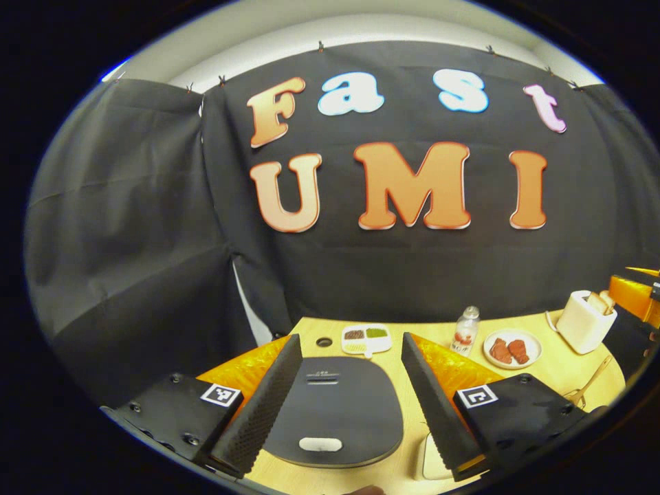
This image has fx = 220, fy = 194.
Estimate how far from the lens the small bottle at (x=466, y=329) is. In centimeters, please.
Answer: Roughly 42.0 centimeters from the viewpoint.
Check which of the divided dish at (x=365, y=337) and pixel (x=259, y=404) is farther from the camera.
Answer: The divided dish at (x=365, y=337) is farther.
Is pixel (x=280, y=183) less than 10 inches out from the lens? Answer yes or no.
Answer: No.
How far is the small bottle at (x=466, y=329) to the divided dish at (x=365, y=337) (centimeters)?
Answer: About 33.2 centimeters, straight-line.
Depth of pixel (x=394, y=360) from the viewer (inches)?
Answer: Around 21.3 inches.
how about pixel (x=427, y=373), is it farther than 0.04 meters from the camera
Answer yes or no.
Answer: Yes.
